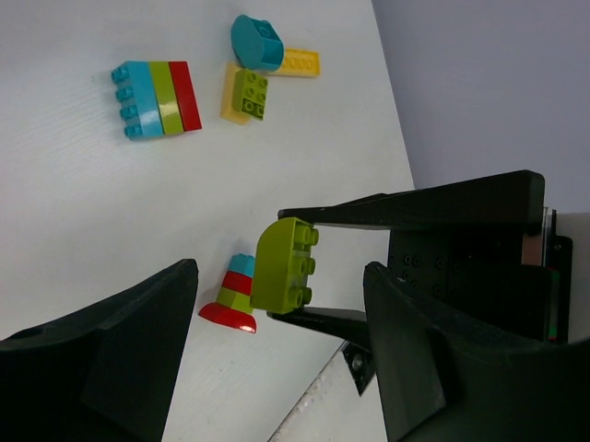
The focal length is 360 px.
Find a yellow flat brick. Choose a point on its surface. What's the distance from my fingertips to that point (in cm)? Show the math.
Where the fingertips would meet: pixel (277, 267), depth: about 14.9 cm
Yellow flat brick: pixel (300, 63), depth: about 46.2 cm
Ahead = object depth - fingertip depth = 46.2 - 14.9 = 31.3 cm
Right of the fingertips: about 1.7 cm
Down from the fingertips: about -22.8 cm
Straight-line distance = sqrt(ahead^2 + right^2 + down^2) = sqrt(31.3^2 + 1.7^2 + (-22.8)^2) = 38.8 cm
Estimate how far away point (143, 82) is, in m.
0.306
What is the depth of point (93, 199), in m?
0.314
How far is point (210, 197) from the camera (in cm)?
39.8
